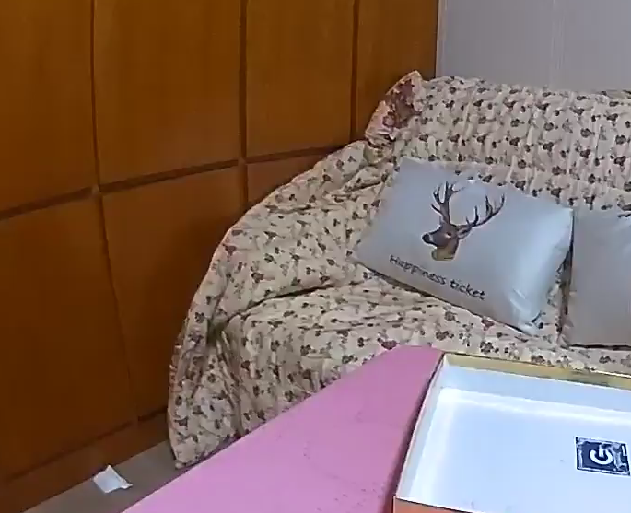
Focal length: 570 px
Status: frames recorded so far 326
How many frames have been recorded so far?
326 frames
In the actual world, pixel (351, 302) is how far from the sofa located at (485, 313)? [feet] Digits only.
1.0
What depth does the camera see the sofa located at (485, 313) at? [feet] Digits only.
4.1
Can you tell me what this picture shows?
A sofa under a floral cover with pale cushions, one printed with a deer's head, sits beside brown wooden panels, with an open white-lined box on a pink surface in front.
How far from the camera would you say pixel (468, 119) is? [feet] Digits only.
4.9
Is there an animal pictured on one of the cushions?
Yes, there is.
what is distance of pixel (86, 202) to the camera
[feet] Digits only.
3.7
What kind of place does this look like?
It looks like an indoor room, such as a living room, with wooden panels along one side.
